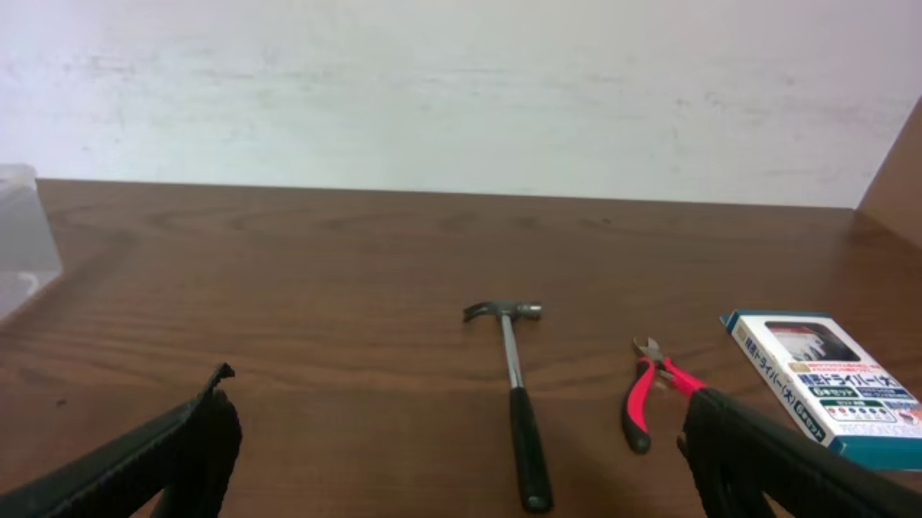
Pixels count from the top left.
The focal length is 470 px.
If the gripper moves 100 millimetres in the direction it points, is it still short of the small screwdriver box at pixel [853, 409], or not?
(A) Yes
(B) No

(A)

teleop check: sideways distance from claw to the small screwdriver box at pixel [853, 409]?
(A) right by 251 millimetres
(B) left by 251 millimetres

(A)

